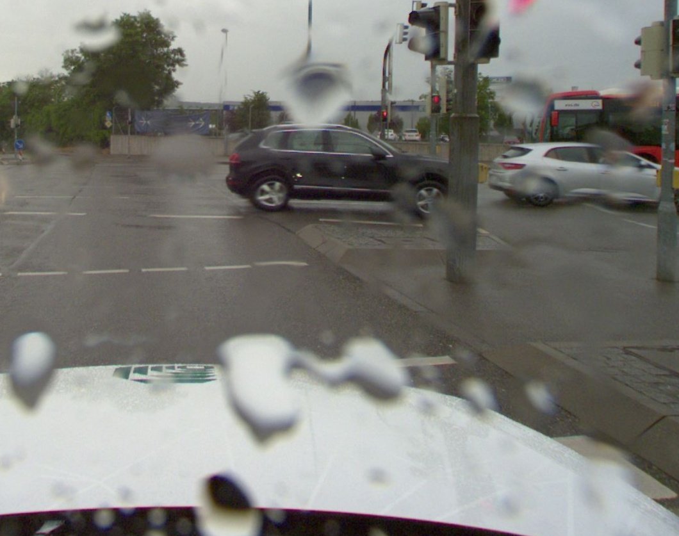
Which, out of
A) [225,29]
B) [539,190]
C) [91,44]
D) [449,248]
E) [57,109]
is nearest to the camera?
[449,248]

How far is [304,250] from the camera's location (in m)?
8.28

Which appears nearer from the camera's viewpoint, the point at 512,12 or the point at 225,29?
the point at 512,12

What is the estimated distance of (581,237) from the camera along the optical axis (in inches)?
434

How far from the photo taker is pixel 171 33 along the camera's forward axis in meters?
46.0

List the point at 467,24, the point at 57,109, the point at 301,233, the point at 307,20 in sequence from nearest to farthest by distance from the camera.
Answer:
the point at 467,24, the point at 301,233, the point at 307,20, the point at 57,109

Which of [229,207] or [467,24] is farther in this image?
[229,207]

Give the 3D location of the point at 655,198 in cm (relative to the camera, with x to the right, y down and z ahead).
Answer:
(149, -39, 366)

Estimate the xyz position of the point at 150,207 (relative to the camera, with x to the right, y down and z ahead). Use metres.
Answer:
(-3.79, -1.10, 12.29)

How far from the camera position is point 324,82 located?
1973 centimetres

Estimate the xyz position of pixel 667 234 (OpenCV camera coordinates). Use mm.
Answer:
(1500, -205, 3609)

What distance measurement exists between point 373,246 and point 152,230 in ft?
11.8

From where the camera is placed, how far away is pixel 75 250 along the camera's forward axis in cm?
763

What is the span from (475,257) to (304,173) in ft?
15.4

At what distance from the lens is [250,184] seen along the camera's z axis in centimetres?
1235

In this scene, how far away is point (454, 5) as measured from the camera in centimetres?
657

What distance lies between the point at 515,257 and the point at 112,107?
45109 mm

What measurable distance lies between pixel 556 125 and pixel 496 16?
16.4m

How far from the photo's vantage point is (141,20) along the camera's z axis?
44.2 meters

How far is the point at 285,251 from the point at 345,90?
12.9 m

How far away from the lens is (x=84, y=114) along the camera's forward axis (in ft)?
186

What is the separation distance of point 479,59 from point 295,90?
1392 centimetres
